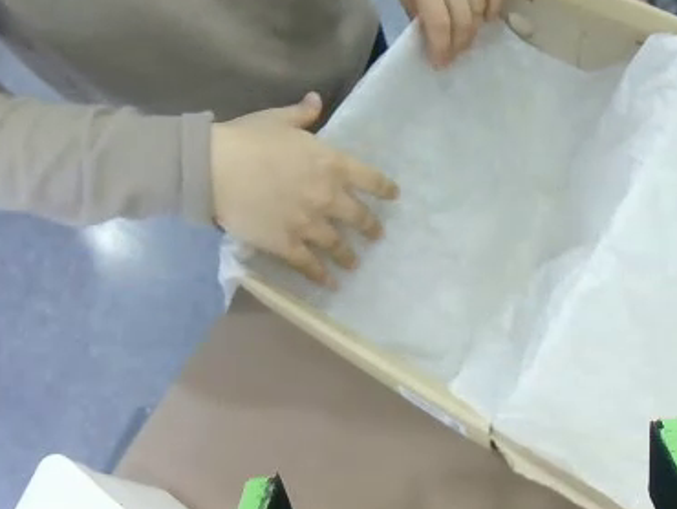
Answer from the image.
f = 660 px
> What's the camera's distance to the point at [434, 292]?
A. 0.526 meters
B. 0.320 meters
A
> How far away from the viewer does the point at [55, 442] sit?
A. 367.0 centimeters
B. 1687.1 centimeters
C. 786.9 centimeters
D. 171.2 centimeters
D
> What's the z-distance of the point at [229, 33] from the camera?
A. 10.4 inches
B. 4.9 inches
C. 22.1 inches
C
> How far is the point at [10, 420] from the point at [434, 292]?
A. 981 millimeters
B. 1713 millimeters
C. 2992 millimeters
B
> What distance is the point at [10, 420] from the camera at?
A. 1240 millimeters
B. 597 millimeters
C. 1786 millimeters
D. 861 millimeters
C
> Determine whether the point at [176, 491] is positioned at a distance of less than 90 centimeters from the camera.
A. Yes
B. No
A
